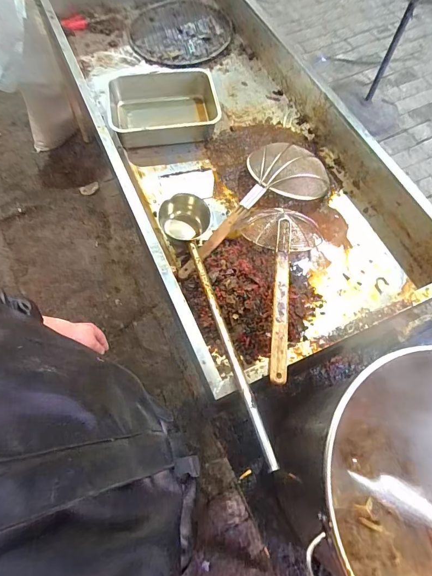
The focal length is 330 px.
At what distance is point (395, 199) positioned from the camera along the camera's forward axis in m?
1.062

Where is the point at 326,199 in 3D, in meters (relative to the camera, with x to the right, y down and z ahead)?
(0.365, -0.294, 1.117)

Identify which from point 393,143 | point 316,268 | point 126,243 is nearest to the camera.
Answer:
point 316,268

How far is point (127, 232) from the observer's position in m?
1.752

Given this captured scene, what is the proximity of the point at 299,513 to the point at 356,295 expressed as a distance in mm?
644

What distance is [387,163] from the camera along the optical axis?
1021 mm

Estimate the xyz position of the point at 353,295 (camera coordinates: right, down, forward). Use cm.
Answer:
(41.7, 2.4, 102.2)

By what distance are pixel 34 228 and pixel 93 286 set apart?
47.1 cm

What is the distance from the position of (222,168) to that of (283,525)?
112.3cm

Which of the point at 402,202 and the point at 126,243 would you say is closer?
the point at 402,202

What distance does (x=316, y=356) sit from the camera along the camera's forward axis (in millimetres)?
1141

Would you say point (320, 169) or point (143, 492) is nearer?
point (143, 492)

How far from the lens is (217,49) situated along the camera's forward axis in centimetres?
138.2

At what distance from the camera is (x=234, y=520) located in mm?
1299

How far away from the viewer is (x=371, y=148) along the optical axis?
101.1cm

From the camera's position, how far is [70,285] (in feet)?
5.475

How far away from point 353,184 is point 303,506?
1.023 meters

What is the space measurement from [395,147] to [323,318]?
1.821 meters

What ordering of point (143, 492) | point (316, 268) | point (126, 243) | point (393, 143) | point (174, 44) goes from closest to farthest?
1. point (143, 492)
2. point (316, 268)
3. point (174, 44)
4. point (126, 243)
5. point (393, 143)

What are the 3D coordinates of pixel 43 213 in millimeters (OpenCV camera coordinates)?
(-928, -402, 1779)

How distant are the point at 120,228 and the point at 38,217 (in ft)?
1.462

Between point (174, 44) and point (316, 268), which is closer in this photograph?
point (316, 268)

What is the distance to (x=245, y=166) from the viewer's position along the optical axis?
1163 millimetres
